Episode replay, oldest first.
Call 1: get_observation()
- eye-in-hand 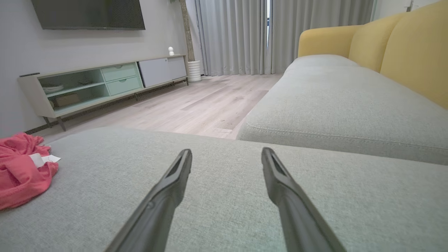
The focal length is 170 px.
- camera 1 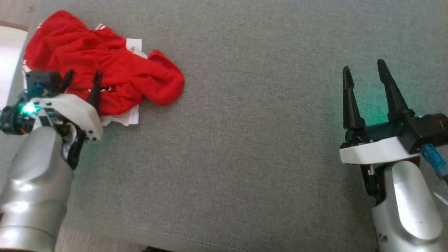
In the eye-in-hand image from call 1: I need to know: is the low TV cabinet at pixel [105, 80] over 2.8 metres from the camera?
No.
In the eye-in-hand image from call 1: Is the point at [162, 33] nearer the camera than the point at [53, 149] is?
No.
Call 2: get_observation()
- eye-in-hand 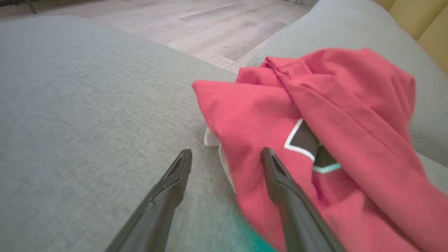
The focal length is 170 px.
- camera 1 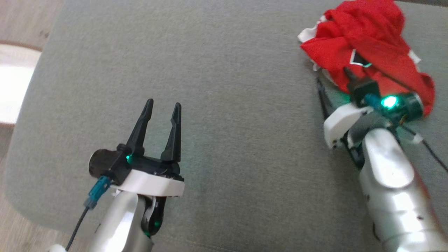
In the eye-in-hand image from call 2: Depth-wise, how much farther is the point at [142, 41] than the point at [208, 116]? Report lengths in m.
0.18 metres.
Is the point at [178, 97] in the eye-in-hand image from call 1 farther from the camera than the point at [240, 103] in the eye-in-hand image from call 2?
Yes.
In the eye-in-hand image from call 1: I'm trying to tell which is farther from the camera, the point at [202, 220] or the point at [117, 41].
The point at [117, 41].
